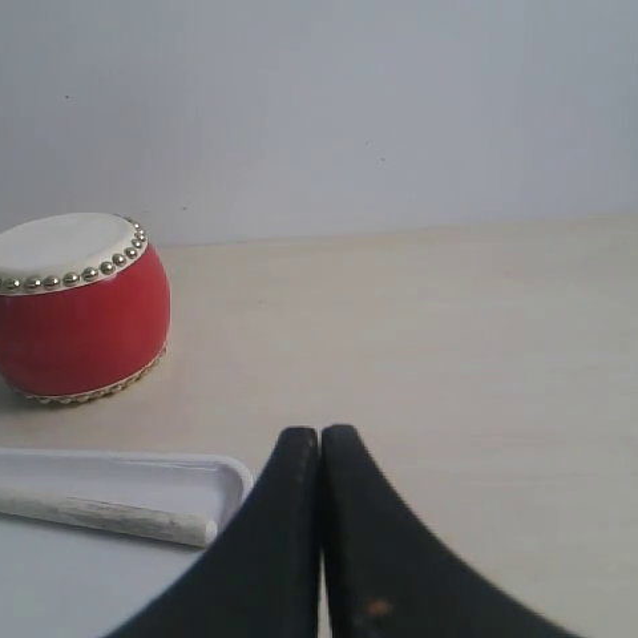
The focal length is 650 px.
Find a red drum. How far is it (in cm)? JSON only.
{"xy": [67, 289], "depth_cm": 41.8}
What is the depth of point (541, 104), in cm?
64.1
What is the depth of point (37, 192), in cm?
68.2
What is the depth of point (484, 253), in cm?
63.7
